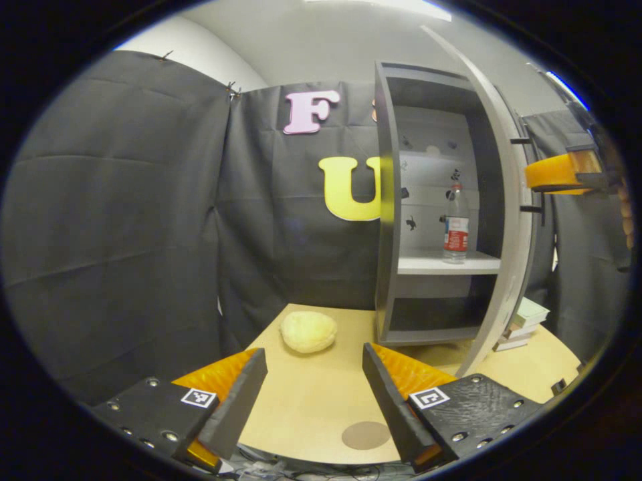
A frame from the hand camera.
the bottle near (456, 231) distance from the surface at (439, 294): 36 cm
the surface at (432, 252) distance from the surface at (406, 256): 12 cm
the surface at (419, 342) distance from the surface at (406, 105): 94 cm
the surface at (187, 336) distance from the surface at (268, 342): 43 cm
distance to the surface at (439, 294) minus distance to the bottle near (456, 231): 23 cm
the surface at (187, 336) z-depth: 74 cm
